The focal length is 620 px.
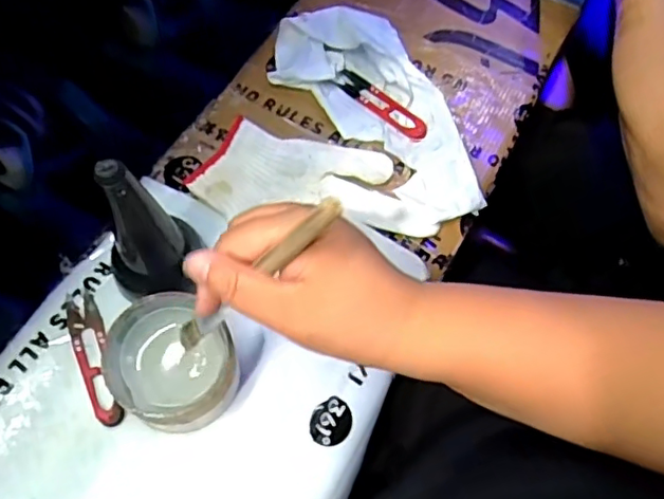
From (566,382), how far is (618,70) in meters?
0.282

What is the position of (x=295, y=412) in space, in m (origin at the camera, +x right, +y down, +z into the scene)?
(-0.026, 0.115, 0.435)

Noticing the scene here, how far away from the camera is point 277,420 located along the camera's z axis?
1.421 feet

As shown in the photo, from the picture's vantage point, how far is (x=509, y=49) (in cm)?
60.5

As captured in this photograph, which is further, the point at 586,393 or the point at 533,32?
the point at 533,32

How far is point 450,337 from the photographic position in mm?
303

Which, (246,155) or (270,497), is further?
(246,155)

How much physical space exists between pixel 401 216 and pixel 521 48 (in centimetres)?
24.0

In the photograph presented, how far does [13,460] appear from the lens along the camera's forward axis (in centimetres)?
41.3

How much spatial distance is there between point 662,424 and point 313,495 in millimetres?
228

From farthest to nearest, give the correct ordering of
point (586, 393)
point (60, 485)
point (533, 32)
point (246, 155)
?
point (533, 32)
point (246, 155)
point (60, 485)
point (586, 393)

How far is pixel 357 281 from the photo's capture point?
30.5 cm

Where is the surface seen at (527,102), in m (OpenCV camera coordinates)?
(0.181, -0.137, 0.574)

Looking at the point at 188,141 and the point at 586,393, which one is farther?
the point at 188,141

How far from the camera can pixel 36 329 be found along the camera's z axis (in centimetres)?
44.7

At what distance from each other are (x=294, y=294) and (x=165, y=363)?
166mm

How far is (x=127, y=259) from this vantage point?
16.97 inches

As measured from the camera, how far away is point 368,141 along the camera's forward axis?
0.539 m

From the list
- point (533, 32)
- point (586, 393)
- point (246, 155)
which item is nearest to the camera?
point (586, 393)

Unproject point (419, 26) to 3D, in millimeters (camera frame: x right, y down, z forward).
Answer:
(86, -218, 606)

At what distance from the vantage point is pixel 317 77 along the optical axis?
55.0 cm

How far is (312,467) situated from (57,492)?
169mm

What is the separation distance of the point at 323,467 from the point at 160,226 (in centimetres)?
19.8
